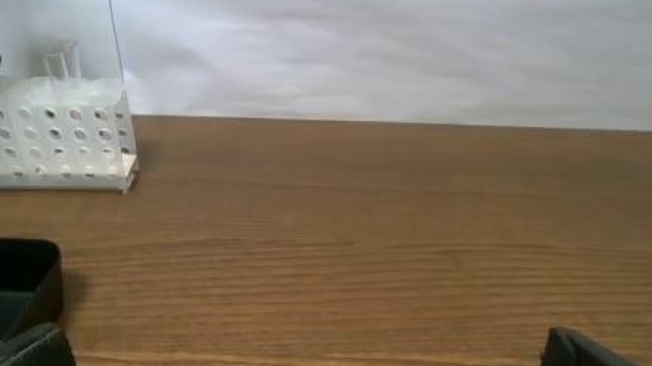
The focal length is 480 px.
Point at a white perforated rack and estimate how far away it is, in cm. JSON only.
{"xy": [14, 133], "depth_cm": 42.9}
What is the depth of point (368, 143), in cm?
56.9
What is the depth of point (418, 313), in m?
0.341
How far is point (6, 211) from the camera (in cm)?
42.8
